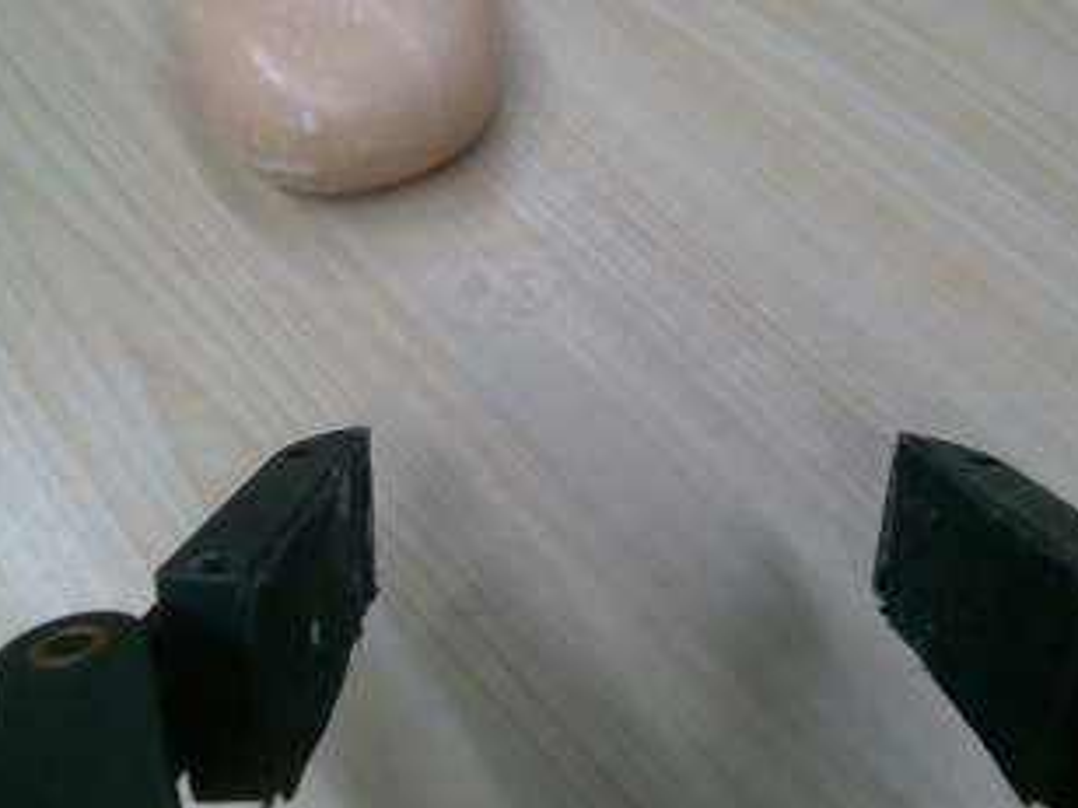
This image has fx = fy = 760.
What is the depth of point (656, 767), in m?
0.113
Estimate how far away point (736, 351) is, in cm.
13.4
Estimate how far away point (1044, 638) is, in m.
0.069
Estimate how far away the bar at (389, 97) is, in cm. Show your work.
Physical size ≈ 5.2 cm
Opposite edges: (194, 97), (498, 97)
Size in the image = 498 - 194 = 304 px
Depth = focal length * physical size / size in the image = 760 * 5.2 / 304 = 13.0 cm
